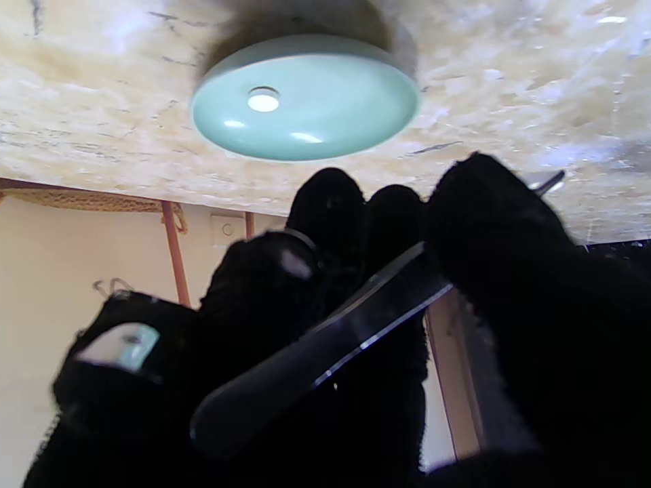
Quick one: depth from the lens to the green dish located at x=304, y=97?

It's roughly 16.8cm from the lens.

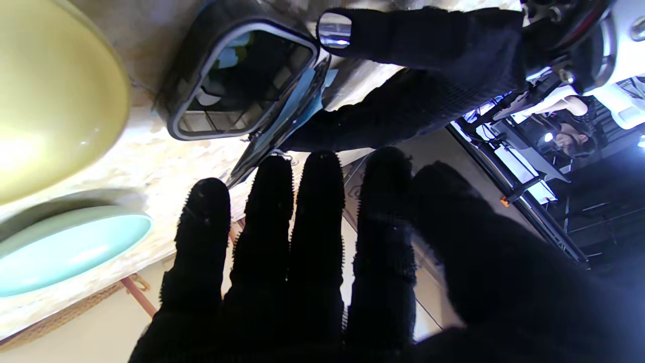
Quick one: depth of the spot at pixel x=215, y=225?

It's roughly 9.8cm from the lens.

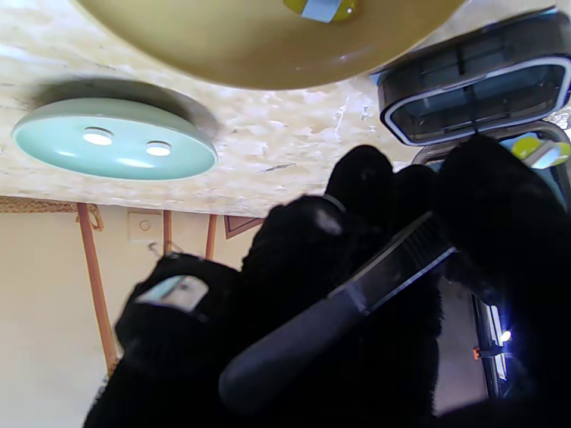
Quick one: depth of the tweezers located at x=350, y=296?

It's roughly 7.3cm from the lens.

